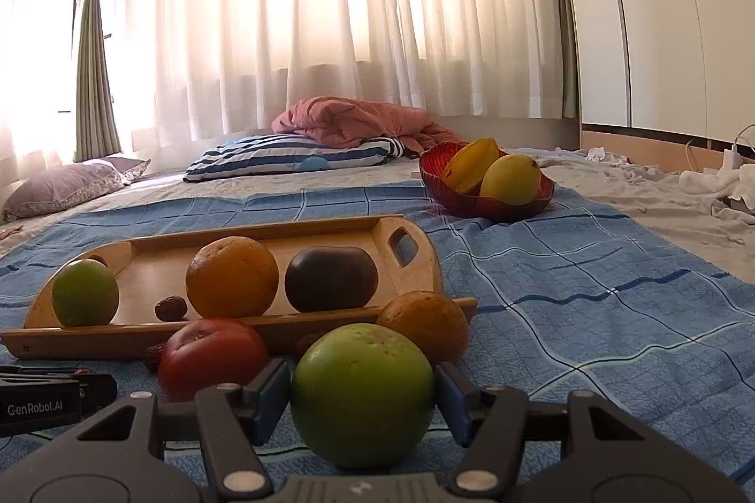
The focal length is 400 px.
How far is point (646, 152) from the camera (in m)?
1.093
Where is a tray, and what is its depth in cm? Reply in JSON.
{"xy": [148, 266], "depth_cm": 40.8}
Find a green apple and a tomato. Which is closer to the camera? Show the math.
Green apple: pixel (362, 399), depth ~ 11.8 cm
Tomato: pixel (211, 351), depth ~ 19.5 cm
Comparison: 11.8 < 19.5
Closer: green apple
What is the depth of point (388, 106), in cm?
135.2
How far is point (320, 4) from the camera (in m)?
1.477
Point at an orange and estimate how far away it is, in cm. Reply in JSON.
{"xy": [231, 279], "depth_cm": 25.1}
